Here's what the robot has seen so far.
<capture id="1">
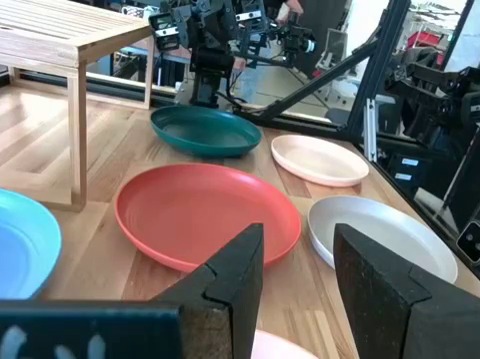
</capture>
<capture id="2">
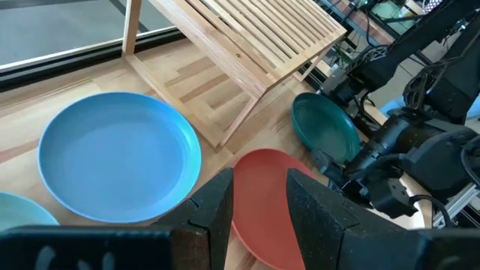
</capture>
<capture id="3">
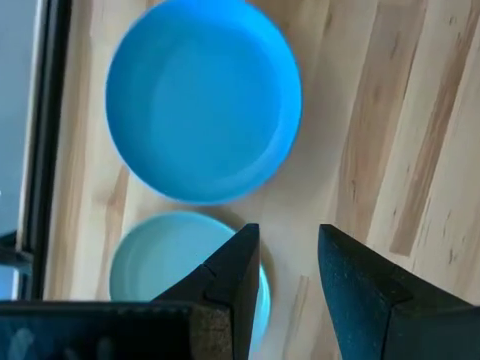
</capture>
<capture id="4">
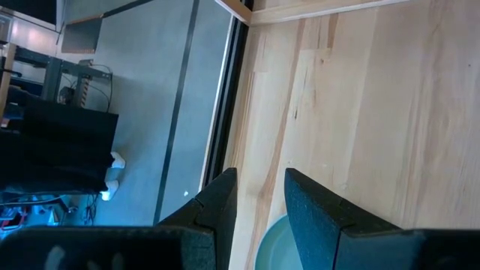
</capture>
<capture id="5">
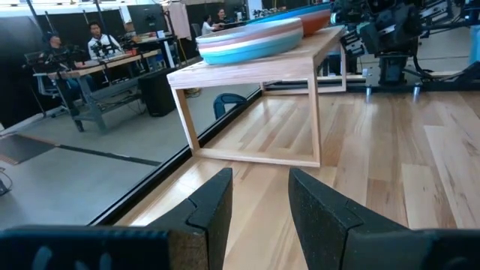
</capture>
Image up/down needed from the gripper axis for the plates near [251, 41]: up
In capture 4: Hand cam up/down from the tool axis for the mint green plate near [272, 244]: down
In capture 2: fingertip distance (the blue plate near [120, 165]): 293 mm
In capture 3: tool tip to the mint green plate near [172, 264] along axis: 218 mm
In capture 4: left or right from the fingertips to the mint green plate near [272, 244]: right
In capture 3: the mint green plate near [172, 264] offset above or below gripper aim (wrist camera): 159 mm down
